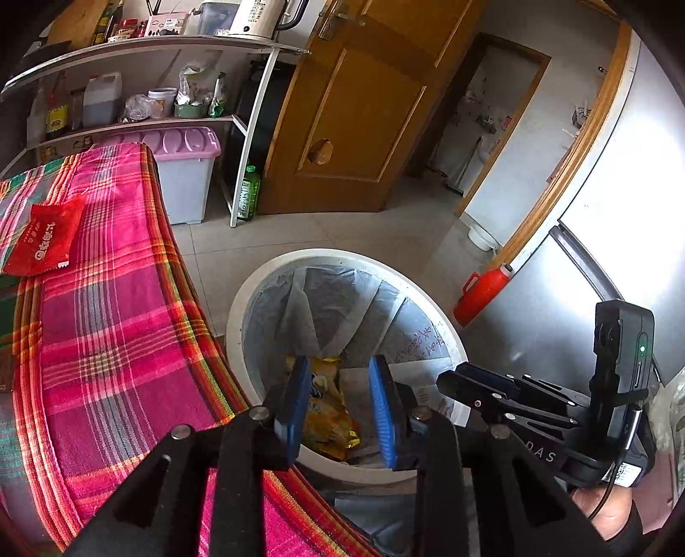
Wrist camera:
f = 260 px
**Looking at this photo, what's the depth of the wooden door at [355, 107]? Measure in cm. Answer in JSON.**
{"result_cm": 90.0}

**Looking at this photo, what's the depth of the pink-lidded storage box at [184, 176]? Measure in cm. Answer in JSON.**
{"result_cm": 72.3}

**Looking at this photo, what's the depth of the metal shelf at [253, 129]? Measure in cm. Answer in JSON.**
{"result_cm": 71.1}

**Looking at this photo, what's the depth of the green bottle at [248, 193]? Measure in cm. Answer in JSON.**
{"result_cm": 94.3}

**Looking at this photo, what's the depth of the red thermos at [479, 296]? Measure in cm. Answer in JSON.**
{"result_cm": 95.8}

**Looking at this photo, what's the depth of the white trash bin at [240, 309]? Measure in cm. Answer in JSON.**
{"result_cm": 19.9}

